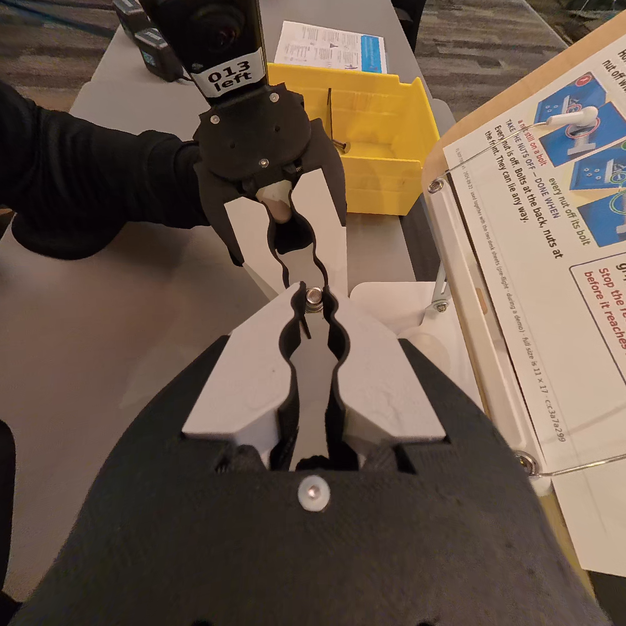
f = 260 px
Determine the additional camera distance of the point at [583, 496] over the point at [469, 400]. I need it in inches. 1.9 in
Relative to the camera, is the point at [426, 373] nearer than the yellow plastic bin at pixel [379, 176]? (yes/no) yes
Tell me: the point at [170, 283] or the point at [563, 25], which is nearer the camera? the point at [170, 283]
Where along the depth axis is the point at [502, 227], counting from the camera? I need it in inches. 7.1 in
